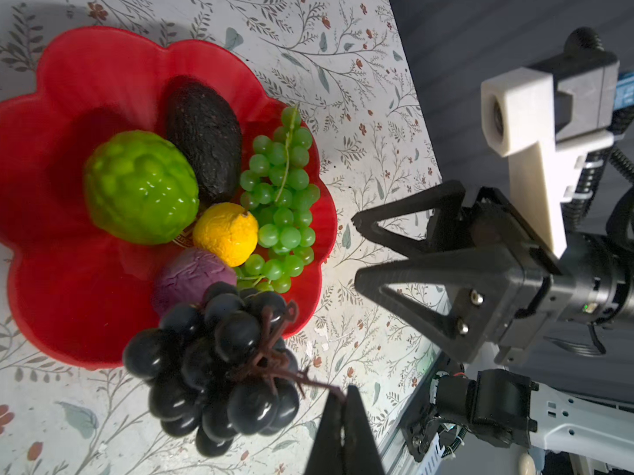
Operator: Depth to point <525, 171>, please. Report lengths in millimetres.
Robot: 144
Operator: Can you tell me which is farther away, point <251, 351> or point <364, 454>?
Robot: point <251, 351>
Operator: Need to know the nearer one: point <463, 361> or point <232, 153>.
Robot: point <463, 361>
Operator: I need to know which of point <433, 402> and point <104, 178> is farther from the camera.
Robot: point <433, 402>
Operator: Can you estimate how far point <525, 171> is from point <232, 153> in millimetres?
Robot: 212
